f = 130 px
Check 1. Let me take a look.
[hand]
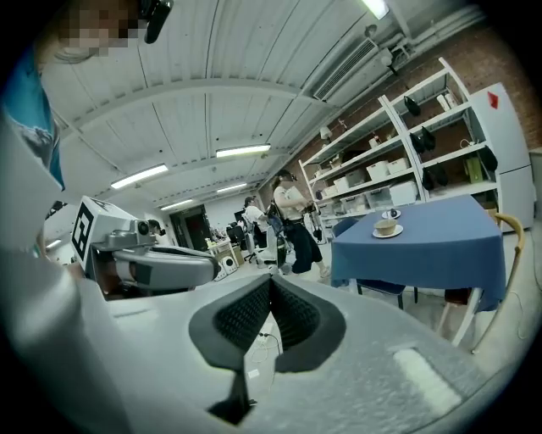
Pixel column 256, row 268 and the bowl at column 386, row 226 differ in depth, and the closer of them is the bowl at column 386, row 226.
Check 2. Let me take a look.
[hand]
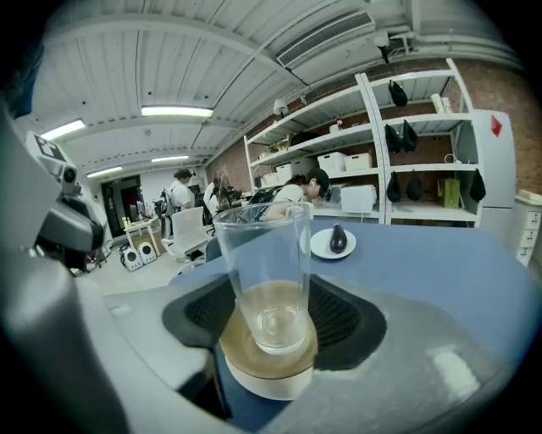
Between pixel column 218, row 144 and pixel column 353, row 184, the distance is 447 cm.
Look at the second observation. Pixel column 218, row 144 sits 411 cm from the camera.
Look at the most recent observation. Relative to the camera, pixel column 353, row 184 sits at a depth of 155 cm.
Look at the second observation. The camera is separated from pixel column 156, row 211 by 236 cm.
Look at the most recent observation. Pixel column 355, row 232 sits 37 cm from the camera.
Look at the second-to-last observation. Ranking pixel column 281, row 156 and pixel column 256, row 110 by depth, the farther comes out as pixel column 281, row 156.
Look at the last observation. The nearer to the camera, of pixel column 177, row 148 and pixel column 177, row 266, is pixel column 177, row 266.
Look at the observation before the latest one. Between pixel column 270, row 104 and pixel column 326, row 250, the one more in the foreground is pixel column 270, row 104.
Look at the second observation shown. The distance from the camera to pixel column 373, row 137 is 113 cm.
